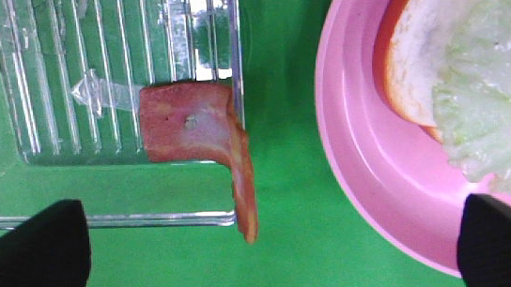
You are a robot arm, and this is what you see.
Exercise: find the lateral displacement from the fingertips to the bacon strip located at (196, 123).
3.8 centimetres to the left
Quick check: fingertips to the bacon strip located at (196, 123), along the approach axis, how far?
Approximately 12.1 centimetres
